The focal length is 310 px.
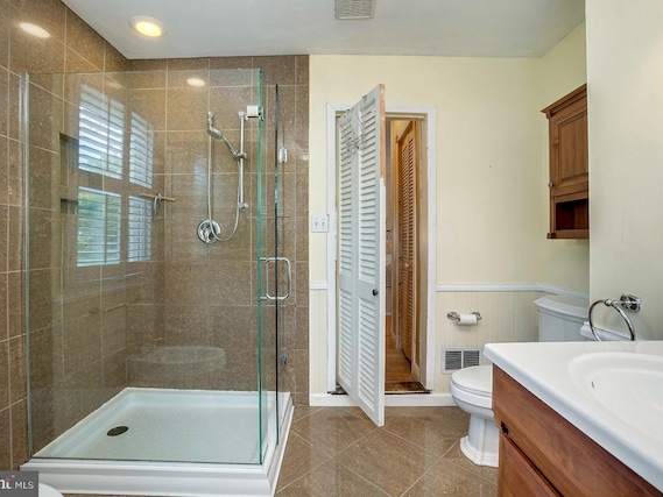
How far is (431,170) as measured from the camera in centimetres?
205

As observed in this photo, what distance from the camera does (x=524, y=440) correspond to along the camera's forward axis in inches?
27.1

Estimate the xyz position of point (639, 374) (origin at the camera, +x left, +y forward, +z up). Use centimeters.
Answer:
(-72, 72, -30)

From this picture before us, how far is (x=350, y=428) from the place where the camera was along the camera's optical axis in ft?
5.94

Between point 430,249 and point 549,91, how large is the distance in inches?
50.6

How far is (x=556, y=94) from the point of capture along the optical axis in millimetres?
1938

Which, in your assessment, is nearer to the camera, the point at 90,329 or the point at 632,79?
the point at 632,79

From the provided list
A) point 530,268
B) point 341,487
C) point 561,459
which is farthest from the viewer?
point 530,268

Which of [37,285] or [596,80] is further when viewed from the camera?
[37,285]

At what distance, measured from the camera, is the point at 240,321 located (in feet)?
6.15

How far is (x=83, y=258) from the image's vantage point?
1680mm

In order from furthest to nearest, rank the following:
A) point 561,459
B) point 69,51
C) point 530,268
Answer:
point 530,268 > point 69,51 > point 561,459

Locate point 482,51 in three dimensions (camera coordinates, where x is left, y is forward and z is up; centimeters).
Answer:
(-99, 200, 129)

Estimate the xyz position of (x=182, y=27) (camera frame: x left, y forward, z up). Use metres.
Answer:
(0.87, 1.78, 1.29)

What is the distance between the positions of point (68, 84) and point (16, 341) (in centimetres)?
128

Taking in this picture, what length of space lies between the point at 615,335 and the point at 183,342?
211 cm

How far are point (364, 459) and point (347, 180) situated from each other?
1555mm

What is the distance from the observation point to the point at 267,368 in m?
1.63

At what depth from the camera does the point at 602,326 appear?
116 centimetres

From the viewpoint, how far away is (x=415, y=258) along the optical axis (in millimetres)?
2460

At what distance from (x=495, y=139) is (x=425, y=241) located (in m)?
0.83

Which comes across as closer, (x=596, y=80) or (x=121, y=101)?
(x=596, y=80)

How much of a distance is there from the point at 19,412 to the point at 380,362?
5.58 feet
